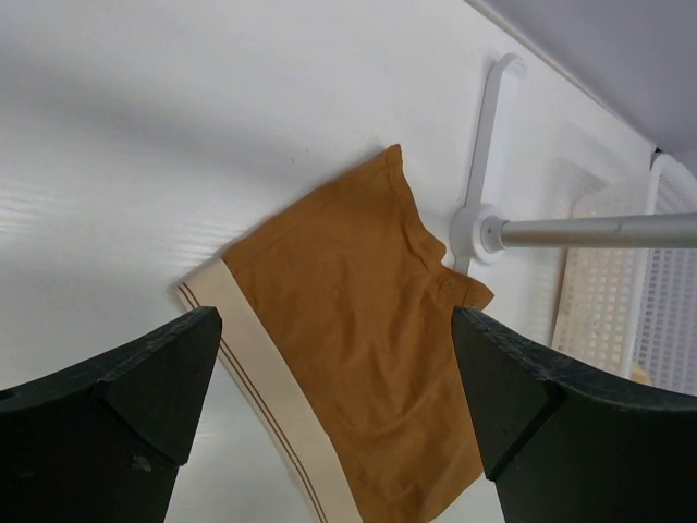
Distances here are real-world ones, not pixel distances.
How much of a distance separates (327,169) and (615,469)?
29.3 centimetres

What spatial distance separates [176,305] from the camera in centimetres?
26.7

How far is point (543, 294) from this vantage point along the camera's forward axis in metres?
0.517

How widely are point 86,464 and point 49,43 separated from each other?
0.795 ft

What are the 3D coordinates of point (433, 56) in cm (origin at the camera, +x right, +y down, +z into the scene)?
(7.6, -19.6, 39.3)

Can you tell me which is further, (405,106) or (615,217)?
(405,106)

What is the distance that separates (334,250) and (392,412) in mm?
151

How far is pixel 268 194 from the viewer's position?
0.301m

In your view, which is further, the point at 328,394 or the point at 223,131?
the point at 328,394

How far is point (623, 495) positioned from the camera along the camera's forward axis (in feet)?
0.204

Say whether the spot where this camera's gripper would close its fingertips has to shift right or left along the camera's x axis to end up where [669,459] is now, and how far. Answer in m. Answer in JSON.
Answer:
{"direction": "right", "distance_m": 0.046}

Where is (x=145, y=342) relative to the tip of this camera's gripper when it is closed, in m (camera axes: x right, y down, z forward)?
(-0.046, 0.003, -0.043)

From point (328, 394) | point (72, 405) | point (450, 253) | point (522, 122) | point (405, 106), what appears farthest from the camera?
point (522, 122)

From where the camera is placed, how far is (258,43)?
29.3 centimetres

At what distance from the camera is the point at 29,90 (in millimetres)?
220

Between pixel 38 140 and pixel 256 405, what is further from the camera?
pixel 256 405

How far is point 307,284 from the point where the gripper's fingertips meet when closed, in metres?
0.172

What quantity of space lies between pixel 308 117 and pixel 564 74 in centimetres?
40.6

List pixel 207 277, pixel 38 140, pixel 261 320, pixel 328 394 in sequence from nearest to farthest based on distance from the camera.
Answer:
pixel 38 140 → pixel 207 277 → pixel 261 320 → pixel 328 394

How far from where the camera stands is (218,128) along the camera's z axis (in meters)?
0.278

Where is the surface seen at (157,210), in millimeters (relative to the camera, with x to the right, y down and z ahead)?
(-118, -35, 259)

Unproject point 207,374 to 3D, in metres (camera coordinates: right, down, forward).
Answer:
(-0.047, 0.035, 0.139)

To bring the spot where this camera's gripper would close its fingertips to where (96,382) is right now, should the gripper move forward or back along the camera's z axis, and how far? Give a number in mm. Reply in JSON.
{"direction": "back", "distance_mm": 67}

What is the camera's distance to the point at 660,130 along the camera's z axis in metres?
0.659

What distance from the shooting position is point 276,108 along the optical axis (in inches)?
11.89

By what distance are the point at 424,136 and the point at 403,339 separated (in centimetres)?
18.4

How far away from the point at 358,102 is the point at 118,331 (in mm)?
242
